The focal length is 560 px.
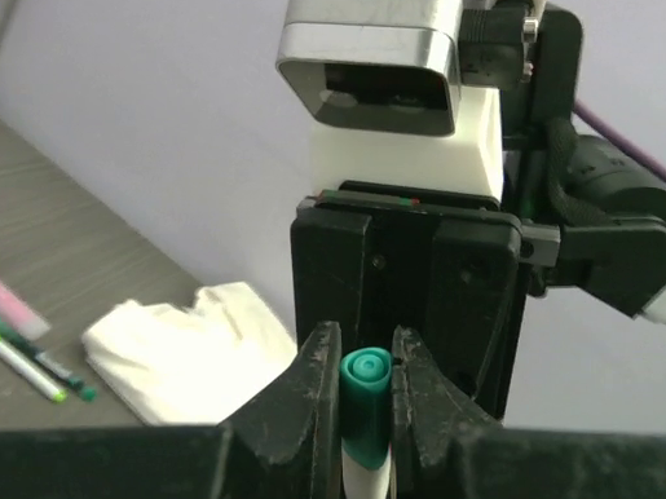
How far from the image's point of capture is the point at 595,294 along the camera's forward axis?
0.758ft

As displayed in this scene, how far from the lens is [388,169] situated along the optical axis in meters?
0.161

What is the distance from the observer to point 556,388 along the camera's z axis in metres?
0.679

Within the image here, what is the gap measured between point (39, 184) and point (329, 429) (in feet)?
2.259

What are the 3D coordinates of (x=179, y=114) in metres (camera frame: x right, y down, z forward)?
(-0.186, -0.164, 0.705)

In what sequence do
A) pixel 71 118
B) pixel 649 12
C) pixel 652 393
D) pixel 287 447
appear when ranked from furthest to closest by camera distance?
pixel 71 118 > pixel 652 393 > pixel 649 12 > pixel 287 447

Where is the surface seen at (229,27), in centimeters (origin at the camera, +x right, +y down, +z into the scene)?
(-11.7, -25.3, 65.7)

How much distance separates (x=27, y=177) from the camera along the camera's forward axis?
0.677m

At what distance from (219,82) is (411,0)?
59.3 centimetres

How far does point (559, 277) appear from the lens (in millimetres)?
224

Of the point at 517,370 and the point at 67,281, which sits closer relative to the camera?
the point at 67,281

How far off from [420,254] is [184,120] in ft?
1.997

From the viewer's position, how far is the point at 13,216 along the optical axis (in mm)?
615

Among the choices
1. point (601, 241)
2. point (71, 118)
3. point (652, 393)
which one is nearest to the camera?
point (601, 241)

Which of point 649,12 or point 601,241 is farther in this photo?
point 649,12

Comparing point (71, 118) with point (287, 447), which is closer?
point (287, 447)

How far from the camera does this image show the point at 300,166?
26.89 inches

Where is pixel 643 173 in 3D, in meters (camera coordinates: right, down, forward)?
(0.135, -0.033, 0.234)

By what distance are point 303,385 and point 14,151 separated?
722 mm

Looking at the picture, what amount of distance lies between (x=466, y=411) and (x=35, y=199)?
2.212 feet

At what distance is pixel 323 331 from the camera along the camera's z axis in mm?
137

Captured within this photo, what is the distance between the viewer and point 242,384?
1.937 feet

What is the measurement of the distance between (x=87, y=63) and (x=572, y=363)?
703 mm
